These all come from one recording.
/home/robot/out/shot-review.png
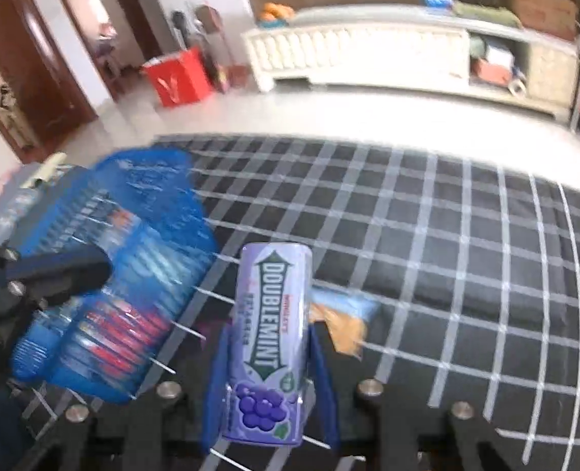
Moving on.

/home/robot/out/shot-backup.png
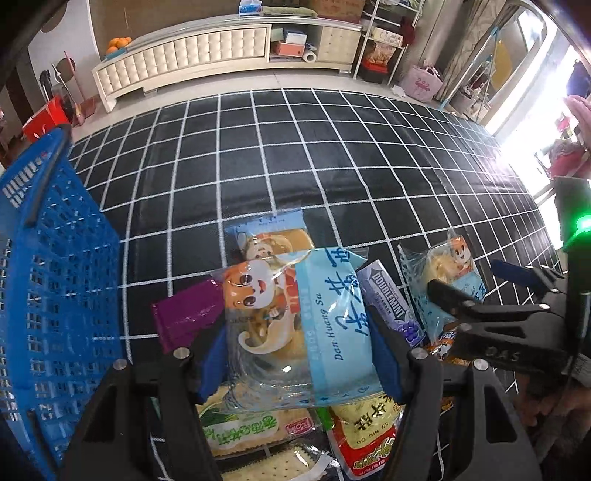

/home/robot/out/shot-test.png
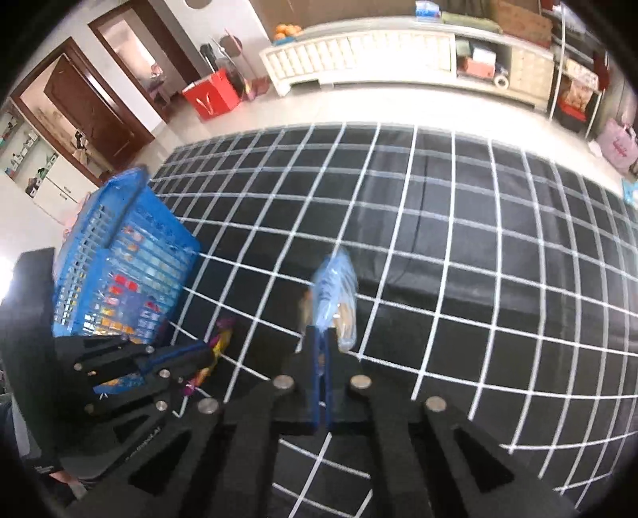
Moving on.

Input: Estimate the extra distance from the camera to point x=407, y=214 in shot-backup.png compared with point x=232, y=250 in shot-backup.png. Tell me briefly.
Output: By about 0.04 m.
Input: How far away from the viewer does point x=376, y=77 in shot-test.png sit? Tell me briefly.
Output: About 1.04 m from the camera.
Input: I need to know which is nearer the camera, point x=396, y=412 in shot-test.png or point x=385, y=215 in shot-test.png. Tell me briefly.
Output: Point x=396, y=412 in shot-test.png, it seems.
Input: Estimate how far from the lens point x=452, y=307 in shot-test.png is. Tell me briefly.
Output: Maybe 0.18 m.
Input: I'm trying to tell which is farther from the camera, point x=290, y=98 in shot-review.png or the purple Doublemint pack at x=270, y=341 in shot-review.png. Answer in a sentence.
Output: My answer is point x=290, y=98 in shot-review.png.
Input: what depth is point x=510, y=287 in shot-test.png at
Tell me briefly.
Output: Somewhere near 0.17 m.
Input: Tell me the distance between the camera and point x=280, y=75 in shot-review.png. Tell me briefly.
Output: 1.56 m or so.
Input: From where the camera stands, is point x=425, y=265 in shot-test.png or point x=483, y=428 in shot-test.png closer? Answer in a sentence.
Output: The nearer one is point x=483, y=428 in shot-test.png.
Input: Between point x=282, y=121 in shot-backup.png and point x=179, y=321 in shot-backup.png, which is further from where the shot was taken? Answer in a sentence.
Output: Point x=282, y=121 in shot-backup.png is the farther one.
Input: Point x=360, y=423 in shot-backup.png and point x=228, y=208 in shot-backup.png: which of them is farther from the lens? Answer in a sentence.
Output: Point x=228, y=208 in shot-backup.png is more distant.
